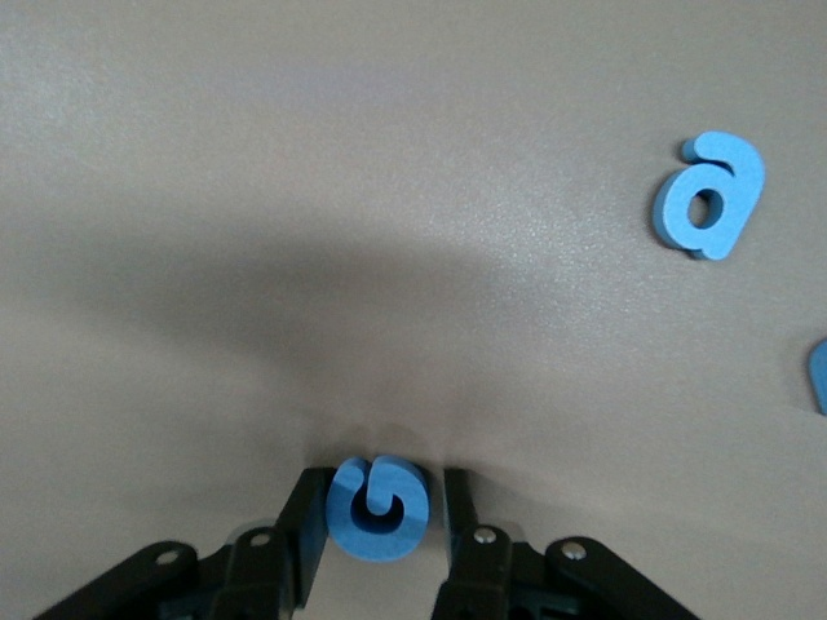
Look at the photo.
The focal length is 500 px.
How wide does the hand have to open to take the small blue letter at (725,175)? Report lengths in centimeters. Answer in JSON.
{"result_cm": 2.5}
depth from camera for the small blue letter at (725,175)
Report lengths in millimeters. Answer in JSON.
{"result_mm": 138}
